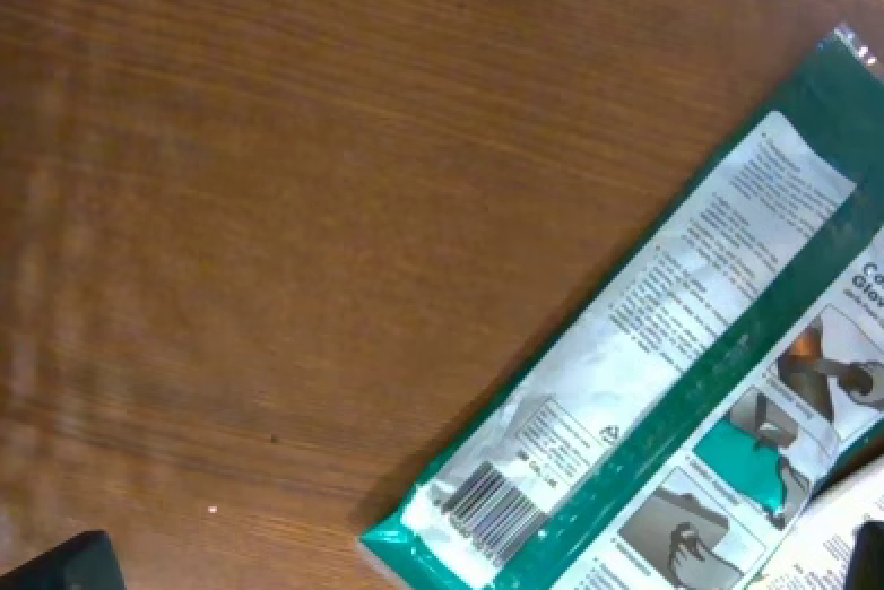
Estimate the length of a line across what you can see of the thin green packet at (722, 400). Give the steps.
Physical size ≈ 12.6 cm
Opposite edges: (602, 287), (814, 487)
Apparent size = √((814 − 602)² + (487 − 287)²) = 291 px
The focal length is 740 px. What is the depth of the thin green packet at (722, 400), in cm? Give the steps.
Distance from the camera = focal length × physical size / apparent size = 740 × 12.6 / 291 = 32.0 cm
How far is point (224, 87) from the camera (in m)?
0.318
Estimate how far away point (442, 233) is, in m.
0.325
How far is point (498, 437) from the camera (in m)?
0.323
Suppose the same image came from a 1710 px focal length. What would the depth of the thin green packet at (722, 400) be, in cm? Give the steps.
Distance from the camera = focal length × physical size / apparent size = 1710 × 12.6 / 291 = 74.0 cm
